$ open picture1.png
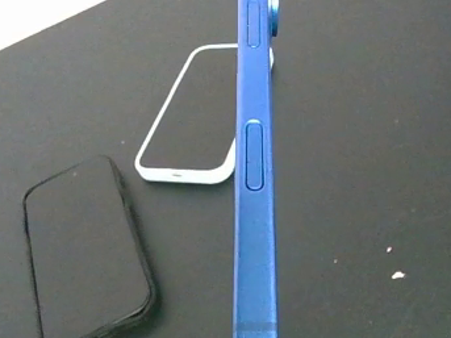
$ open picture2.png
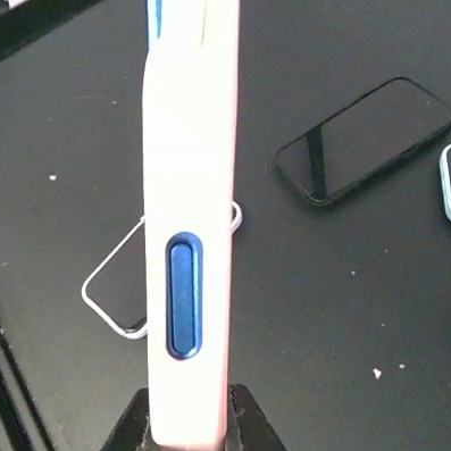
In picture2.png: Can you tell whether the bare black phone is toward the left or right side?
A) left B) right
B
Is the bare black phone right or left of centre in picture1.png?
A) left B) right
A
